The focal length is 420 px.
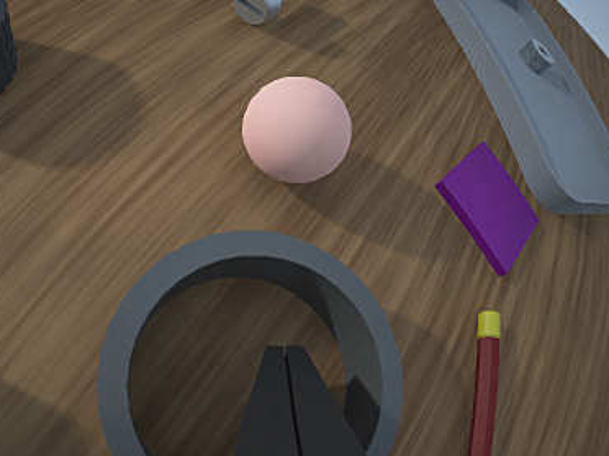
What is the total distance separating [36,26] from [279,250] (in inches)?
6.08

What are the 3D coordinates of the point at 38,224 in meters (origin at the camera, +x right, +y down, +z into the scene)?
(-0.089, -0.003, 0.120)

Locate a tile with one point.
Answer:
[490,206]

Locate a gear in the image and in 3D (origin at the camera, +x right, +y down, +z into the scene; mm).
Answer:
[536,56], at (199, -149, 298)

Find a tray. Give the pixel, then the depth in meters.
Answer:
(541,95), 0.297 meters

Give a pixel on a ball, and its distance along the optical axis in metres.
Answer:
(297,129), 0.131 metres

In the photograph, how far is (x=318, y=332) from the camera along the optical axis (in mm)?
145

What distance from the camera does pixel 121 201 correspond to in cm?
13.5

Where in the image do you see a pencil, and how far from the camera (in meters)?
(482, 422), 0.150 meters

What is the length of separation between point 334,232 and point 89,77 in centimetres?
12.0

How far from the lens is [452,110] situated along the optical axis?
23.2 cm

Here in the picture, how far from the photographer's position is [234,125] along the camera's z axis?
166 millimetres

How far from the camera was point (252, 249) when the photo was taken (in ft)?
0.397

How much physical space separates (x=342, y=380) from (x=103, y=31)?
0.180 meters

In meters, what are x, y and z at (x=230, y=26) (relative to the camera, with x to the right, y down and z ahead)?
(-0.034, -0.101, 0.189)

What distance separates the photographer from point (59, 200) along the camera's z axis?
4.96 inches

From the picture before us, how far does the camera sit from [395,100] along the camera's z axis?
21.3 centimetres

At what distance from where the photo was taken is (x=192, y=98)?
6.41 inches
